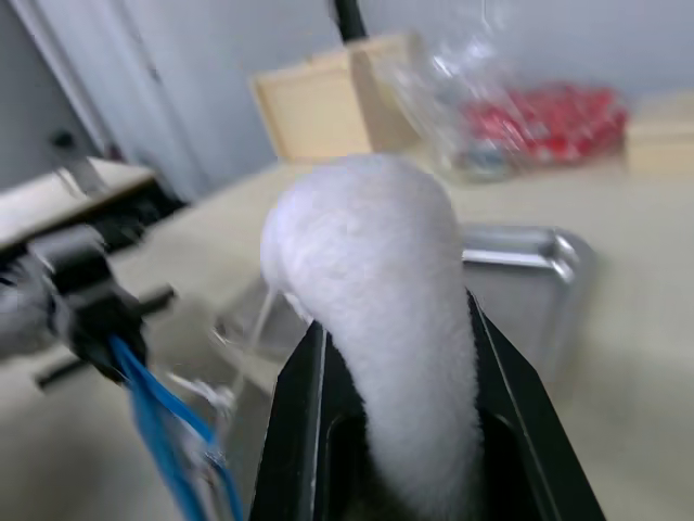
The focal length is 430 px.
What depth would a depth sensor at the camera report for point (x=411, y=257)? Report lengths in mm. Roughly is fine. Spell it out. sixty-four millimetres
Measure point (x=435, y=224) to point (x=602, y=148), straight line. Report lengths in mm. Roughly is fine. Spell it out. five hundred seventy-one millimetres
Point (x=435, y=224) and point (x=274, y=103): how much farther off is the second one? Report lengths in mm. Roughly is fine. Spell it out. seven hundred seventy-nine millimetres
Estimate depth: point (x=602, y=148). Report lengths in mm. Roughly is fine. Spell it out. five hundred thirty-three millimetres
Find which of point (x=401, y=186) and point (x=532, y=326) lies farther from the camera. point (x=532, y=326)
